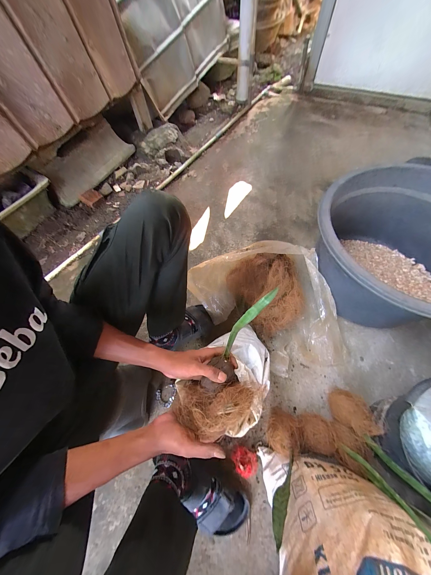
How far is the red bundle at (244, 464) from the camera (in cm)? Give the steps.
Edges: (244, 446), (244, 479)
Physical size ≈ 8.7 cm
Size in the image = 479 − 446 = 33 px
Focal length ≈ 200 px
Distance = focal length × physical size / size in the image = 200 × 8.7 / 33 = 52.7 cm
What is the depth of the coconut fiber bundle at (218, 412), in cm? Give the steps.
Edges: (172, 412), (262, 412)
Physical size ≈ 15.9 cm
Size in the image = 262 − 172 = 90 px
Distance = focal length × physical size / size in the image = 200 × 15.9 / 90 = 35.3 cm
